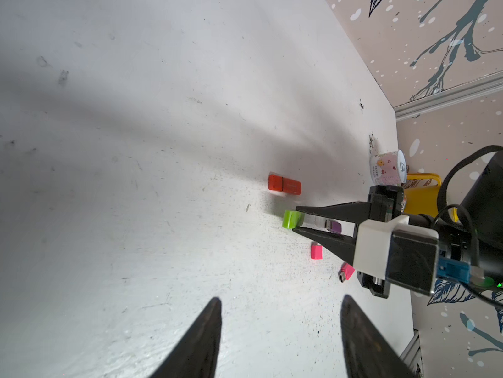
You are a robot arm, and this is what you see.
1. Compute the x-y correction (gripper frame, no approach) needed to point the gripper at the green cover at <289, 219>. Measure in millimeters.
10 mm to the right and 50 mm down
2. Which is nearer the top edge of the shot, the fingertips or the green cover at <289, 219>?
the green cover at <289, 219>
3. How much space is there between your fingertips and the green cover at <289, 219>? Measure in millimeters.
141 mm
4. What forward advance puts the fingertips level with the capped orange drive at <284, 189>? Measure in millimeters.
165 mm
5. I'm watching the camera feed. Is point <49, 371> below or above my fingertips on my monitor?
below
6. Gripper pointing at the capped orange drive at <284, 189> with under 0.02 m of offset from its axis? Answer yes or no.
no
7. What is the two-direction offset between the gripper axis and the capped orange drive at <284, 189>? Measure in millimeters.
6 mm to the right and 32 mm down
